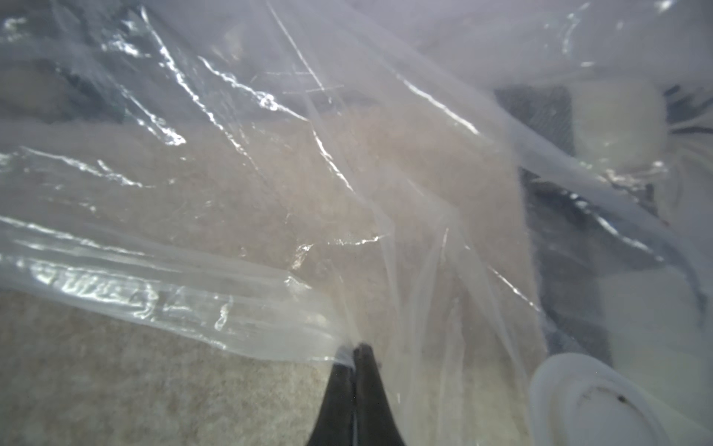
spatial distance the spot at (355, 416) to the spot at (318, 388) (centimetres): 12.3
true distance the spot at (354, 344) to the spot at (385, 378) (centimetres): 2.9
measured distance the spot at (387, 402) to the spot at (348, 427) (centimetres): 1.3
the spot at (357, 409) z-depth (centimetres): 6.9
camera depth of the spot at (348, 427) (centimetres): 6.2
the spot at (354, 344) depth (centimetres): 17.7
